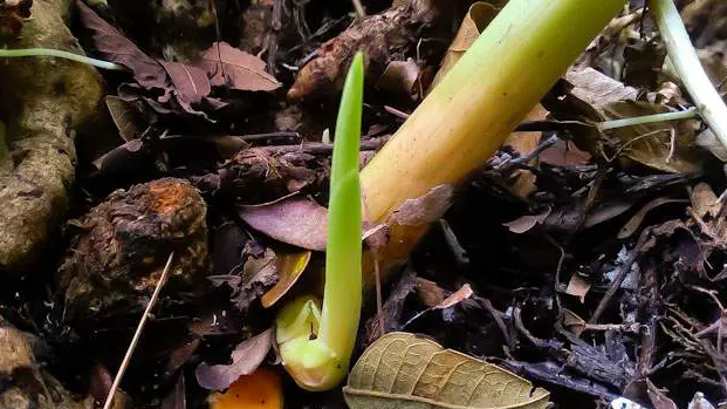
Roughly how far is the young sprout at x=342, y=291 from the point at x=453, y=125 in the actual scene? In inches, please. Answer in JSON.
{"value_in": 1.8}
Taking depth into account, what's the distance between the dark purple leaf at x=290, y=222 and the curled dry leaf at x=441, y=400? In inches, please. Answer in JSON.
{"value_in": 2.1}
The point at x=259, y=42 is how far from the point at x=573, y=312? In inches, please. Answer in JSON.
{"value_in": 4.6}
The curled dry leaf at x=441, y=400 — depth? In inches, please. Answer in JSON.
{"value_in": 8.5}
If I'm looking through this camera, how far away is the dark purple leaf at x=290, y=222? In inches, please. Answer in JSON.
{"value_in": 9.4}
